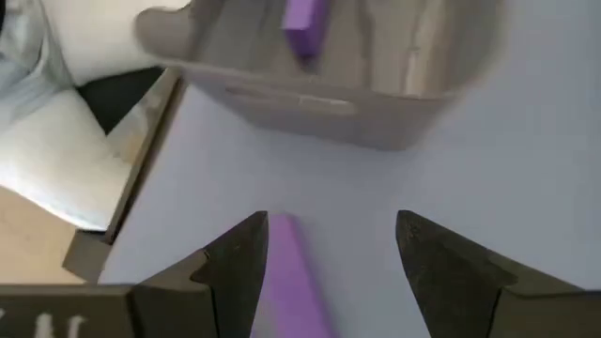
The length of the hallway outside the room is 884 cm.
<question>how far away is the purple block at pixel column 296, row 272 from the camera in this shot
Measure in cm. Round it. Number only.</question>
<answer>15</answer>
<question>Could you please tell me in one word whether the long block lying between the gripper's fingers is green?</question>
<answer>Purple.</answer>
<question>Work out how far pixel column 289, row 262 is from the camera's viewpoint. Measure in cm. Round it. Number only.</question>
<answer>15</answer>
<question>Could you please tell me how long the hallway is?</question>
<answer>The hallway is 884 cm long.</answer>
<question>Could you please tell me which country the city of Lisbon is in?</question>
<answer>Lisbon is in Portugal.</answer>
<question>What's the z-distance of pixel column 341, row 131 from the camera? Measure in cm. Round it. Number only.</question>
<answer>15</answer>
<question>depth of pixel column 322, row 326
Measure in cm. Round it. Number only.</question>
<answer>14</answer>
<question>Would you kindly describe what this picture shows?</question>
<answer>Two dark gripper fingers are held over a pale table with a long purple block between them, and beyond it is a grey bin with another purple object inside.</answer>
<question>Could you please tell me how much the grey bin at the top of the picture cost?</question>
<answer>I'm sorry, but the photo doesn't show what the bin cost.</answer>
